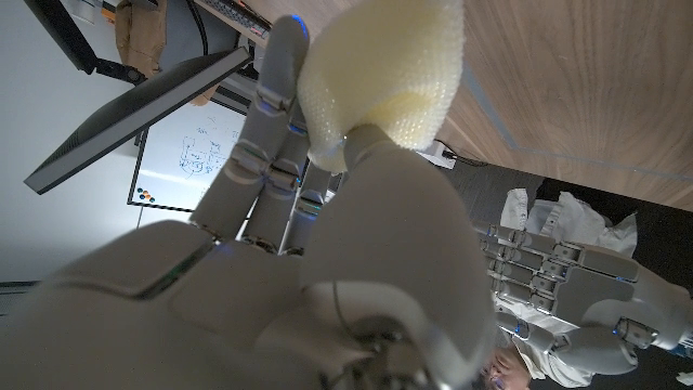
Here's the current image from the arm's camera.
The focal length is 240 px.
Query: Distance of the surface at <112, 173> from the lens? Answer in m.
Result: 1.669 meters
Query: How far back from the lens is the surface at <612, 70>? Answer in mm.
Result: 221 millimeters
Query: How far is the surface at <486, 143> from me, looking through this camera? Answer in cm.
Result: 56.4 centimeters
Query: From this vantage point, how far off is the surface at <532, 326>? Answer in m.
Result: 0.278 meters
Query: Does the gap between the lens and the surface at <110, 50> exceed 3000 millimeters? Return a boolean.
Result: false
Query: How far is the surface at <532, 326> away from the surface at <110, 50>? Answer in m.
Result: 2.242 meters
